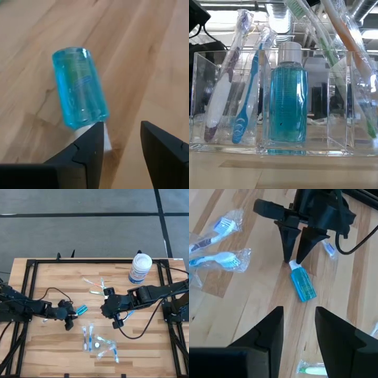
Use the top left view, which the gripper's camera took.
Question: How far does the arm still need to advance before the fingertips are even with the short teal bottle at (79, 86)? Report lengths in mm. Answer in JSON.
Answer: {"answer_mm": 29}

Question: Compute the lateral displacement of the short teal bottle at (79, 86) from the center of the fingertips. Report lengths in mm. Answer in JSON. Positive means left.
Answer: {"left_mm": 33}

